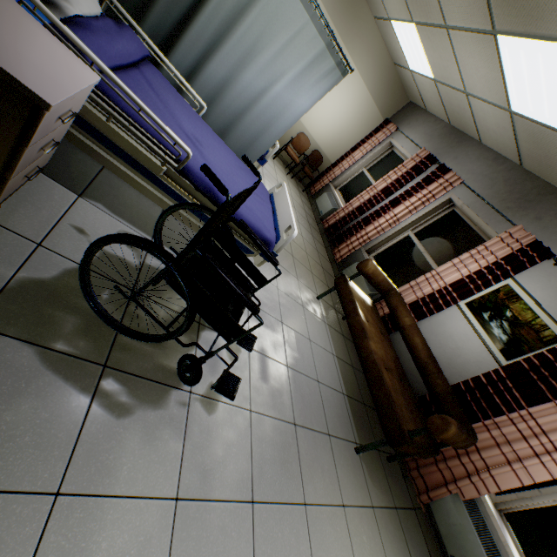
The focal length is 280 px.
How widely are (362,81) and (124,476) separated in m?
8.06

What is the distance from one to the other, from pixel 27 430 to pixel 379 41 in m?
8.19

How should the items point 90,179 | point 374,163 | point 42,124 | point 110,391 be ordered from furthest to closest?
point 374,163 → point 90,179 → point 110,391 → point 42,124

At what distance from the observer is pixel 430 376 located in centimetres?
321

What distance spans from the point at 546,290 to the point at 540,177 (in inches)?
68.9

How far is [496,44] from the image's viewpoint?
10.1 ft

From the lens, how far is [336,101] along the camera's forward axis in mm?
6750

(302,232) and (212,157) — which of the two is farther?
(302,232)

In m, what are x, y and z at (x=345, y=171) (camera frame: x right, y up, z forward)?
(1.73, 2.80, 7.25)

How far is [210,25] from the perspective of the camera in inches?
97.7

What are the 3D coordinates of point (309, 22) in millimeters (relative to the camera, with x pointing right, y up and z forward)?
(280, 2319, 2520)

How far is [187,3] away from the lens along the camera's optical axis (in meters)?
2.40

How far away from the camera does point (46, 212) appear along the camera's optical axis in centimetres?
154

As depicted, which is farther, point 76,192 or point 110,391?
point 76,192

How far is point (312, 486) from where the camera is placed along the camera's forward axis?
6.62ft

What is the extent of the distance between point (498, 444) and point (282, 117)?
401 cm

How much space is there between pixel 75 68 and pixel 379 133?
276 inches

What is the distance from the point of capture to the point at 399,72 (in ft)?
20.7

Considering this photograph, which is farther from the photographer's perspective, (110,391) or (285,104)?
(285,104)

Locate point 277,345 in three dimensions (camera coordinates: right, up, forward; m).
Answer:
(-0.01, -0.63, 2.63)

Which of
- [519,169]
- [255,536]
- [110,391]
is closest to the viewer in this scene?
[110,391]

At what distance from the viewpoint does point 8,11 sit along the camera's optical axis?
43.3 inches

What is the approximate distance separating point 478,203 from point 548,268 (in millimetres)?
1468
